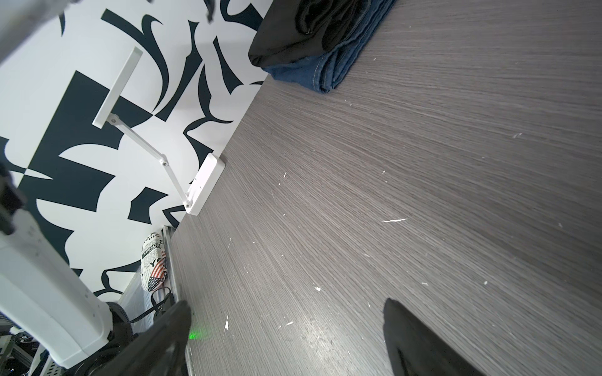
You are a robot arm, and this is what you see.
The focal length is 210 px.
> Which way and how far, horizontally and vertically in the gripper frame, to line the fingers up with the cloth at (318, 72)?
Move 4.2cm to the right and 9.4cm up.
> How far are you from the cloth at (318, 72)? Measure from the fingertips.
Something like 33.3cm.
